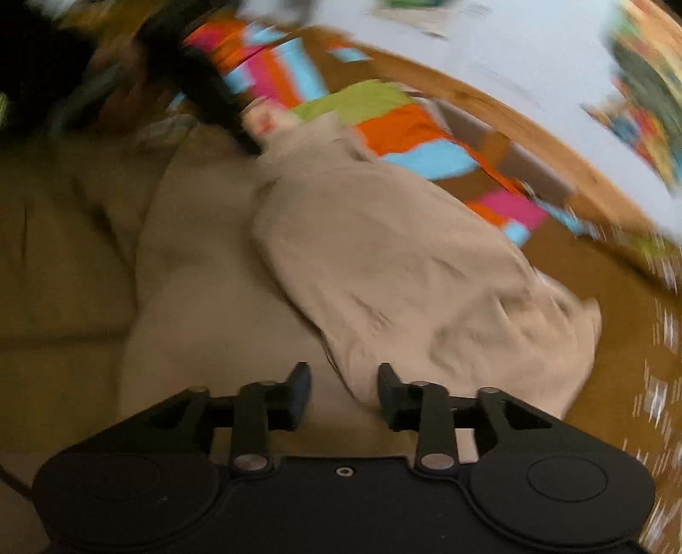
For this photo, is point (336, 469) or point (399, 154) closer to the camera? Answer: Point (336, 469)
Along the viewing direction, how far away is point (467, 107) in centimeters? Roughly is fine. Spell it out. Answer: Fifty-one centimetres
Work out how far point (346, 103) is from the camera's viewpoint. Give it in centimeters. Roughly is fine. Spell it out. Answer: Forty-eight centimetres
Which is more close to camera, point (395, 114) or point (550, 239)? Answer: Point (550, 239)
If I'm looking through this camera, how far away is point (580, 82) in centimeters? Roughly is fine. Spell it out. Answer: Thirty-eight centimetres
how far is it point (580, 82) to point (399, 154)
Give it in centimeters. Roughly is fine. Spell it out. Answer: Forty-two centimetres
